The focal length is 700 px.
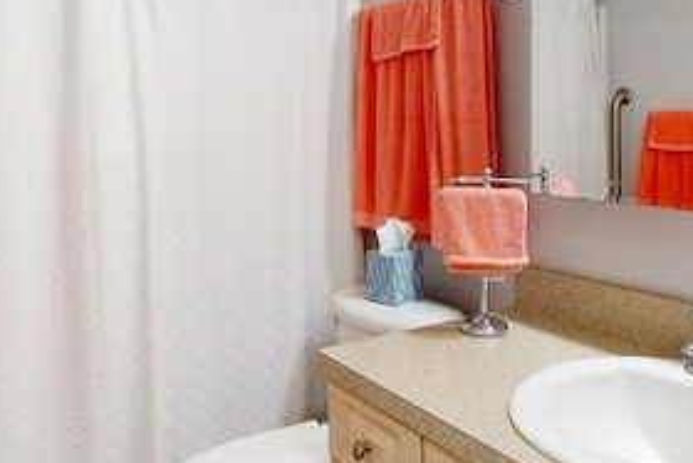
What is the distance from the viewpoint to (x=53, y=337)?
6.05 feet

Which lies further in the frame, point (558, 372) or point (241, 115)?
point (241, 115)

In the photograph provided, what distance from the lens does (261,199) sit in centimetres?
206

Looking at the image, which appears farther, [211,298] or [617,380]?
[211,298]

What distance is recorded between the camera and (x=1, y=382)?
1798mm

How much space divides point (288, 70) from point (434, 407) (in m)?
1.23

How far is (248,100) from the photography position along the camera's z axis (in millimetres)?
2006

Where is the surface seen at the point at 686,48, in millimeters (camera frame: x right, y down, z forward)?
(640, -345, 1239)

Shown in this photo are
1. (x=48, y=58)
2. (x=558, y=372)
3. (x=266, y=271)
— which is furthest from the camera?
(x=266, y=271)

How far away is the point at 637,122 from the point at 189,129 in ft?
3.86

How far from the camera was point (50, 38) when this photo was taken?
1.75 metres

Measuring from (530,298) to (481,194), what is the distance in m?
0.31

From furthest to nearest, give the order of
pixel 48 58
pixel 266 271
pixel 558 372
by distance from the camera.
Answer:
pixel 266 271
pixel 48 58
pixel 558 372

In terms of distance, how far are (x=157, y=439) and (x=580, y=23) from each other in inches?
59.4

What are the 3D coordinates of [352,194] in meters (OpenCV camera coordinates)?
(0.02, -0.13, 2.18)

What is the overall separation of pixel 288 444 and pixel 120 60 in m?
1.06

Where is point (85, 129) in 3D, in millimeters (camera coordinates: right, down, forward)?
(-654, -266, 1778)

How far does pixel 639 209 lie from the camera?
1.40 m

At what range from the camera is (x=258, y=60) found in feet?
6.59

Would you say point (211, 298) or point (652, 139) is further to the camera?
point (211, 298)

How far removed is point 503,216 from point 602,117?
0.29 metres

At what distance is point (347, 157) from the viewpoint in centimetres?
218

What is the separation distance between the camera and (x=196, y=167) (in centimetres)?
197
